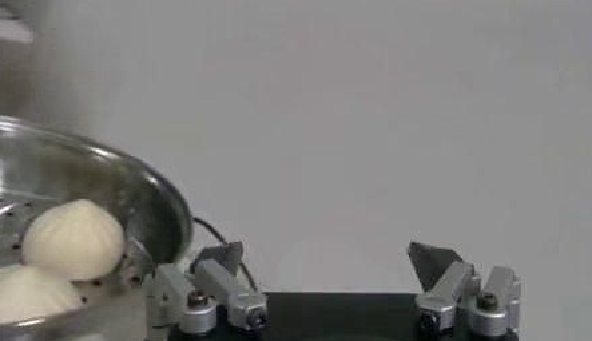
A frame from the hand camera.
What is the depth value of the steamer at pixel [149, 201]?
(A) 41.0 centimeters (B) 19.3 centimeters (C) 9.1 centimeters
(A)

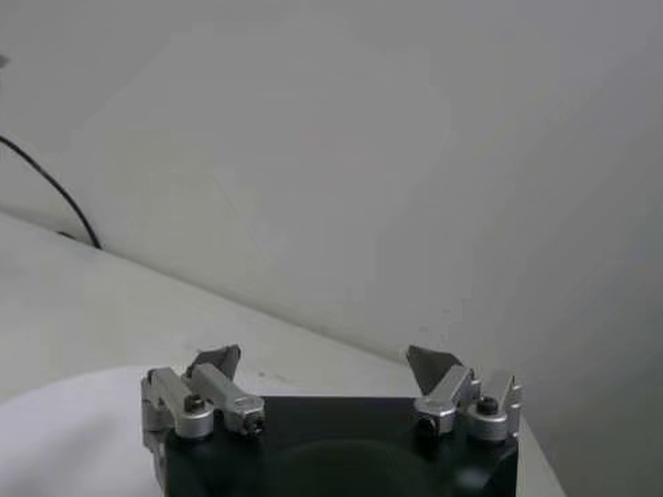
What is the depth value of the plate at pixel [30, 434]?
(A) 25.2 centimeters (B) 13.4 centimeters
(A)

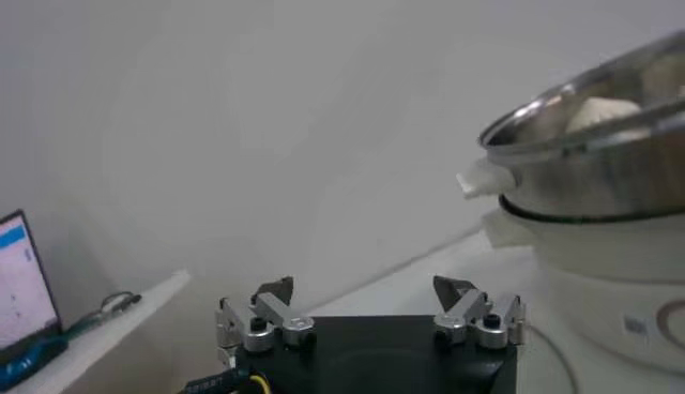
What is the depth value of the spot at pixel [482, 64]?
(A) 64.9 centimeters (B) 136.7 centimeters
(A)

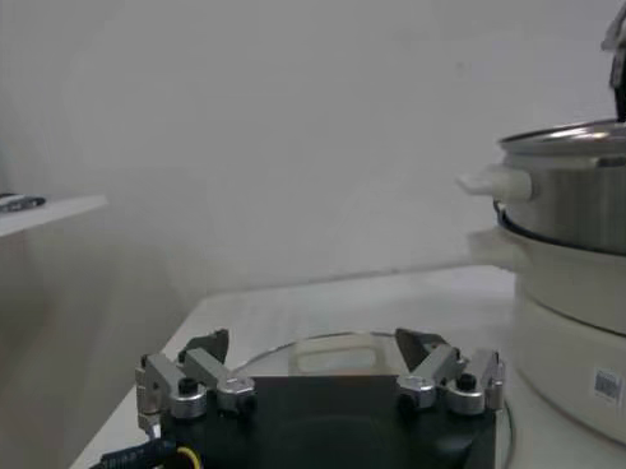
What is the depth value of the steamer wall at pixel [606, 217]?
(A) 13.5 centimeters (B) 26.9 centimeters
(B)

